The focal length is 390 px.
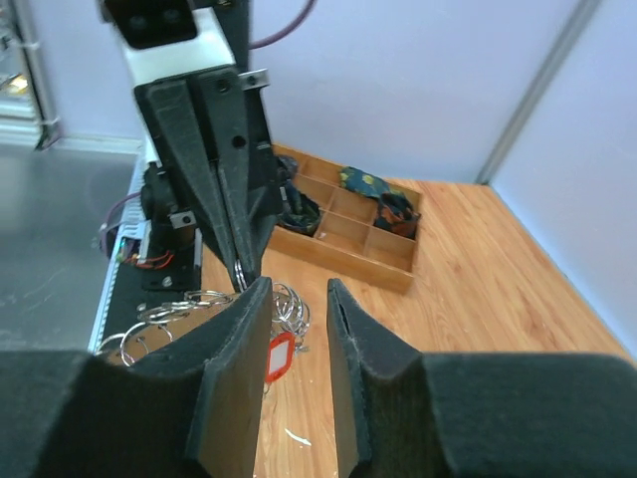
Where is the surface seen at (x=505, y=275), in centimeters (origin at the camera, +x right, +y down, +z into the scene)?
(36.7, 7.5, 74.5)

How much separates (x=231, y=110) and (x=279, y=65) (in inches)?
23.75

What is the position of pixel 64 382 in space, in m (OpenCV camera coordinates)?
(-0.021, 0.012, 0.032)

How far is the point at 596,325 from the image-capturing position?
2.278ft

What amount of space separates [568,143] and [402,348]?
918 mm

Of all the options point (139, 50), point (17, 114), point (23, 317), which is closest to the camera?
point (139, 50)

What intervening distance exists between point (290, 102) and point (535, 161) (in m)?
0.579

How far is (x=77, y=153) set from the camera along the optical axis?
73.6 centimetres

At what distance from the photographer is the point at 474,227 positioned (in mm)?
843

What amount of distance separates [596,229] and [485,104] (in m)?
0.366

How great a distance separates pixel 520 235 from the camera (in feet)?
2.813

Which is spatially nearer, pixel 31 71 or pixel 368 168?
pixel 31 71

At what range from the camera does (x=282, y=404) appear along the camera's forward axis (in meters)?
0.468

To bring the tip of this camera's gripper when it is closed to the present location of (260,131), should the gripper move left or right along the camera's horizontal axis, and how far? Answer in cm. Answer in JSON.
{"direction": "left", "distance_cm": 3.0}

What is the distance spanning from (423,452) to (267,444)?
456mm

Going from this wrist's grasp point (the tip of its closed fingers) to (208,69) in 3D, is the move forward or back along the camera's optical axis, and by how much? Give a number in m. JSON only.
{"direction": "forward", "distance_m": 0.069}

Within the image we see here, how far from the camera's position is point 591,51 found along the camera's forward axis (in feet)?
2.513

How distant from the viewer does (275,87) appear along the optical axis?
0.785 metres

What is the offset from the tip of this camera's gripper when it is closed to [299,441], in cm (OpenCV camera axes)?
(-1.2, 21.5, 29.2)

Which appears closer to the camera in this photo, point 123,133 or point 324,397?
point 324,397

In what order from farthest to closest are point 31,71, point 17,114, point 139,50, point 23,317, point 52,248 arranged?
point 17,114 → point 31,71 → point 52,248 → point 23,317 → point 139,50

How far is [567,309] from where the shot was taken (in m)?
0.710

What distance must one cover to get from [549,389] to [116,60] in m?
0.838

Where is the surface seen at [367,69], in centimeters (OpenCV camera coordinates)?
(10.8, -34.4, 79.5)

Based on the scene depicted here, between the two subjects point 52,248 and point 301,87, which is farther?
point 301,87

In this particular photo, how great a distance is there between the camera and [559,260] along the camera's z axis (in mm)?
813

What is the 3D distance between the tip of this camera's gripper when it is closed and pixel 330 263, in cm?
49.8
